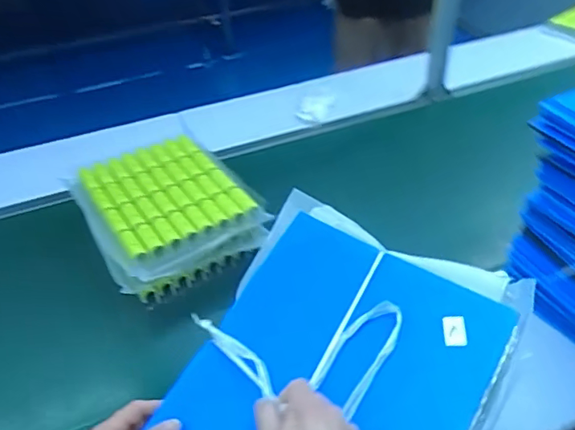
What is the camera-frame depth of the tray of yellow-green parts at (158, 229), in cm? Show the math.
Opposite edges: (108, 270), (258, 195)
Physical size parallel to the image plane ≈ 33.6 cm
Apparent size = sqrt((258 - 108)^2 + (270 - 195)^2) = 168 px
Focal length ≈ 540 px
Depth = focal length * physical size / apparent size = 540 * 33.6 / 168 = 108.0 cm
